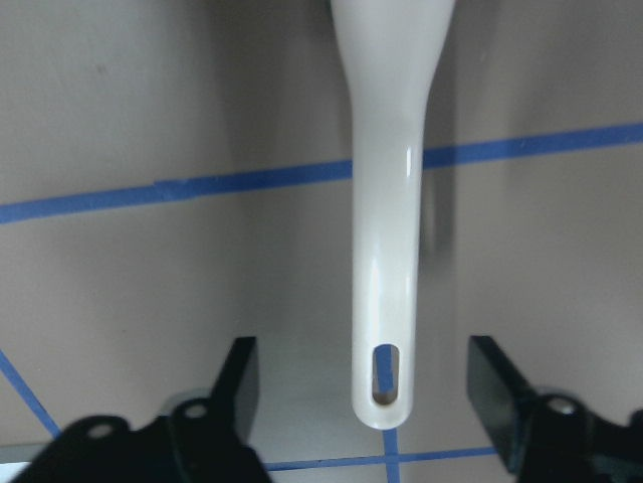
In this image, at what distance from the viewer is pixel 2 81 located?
0.643 ft

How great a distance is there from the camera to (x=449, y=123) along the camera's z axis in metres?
0.208

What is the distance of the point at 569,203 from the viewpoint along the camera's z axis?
232mm

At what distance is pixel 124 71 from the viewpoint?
0.194 metres

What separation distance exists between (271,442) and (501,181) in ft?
0.810

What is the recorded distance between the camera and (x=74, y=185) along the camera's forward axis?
0.224 metres

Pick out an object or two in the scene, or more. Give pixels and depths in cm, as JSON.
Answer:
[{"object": "white brush", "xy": [388, 200], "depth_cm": 15.1}]

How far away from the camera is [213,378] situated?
304 millimetres

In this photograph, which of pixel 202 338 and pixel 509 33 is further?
pixel 202 338

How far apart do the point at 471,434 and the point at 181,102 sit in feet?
0.963

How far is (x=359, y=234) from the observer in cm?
16.3

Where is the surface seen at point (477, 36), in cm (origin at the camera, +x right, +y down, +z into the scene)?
(5.9, -8.1, 18.8)

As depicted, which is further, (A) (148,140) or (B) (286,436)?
(B) (286,436)

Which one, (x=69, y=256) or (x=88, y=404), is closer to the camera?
(x=69, y=256)

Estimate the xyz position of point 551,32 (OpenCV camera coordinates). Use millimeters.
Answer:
(88, -83, 187)

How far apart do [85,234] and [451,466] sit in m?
0.307

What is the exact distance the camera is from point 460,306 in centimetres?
26.9

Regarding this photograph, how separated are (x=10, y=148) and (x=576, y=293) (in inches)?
11.68
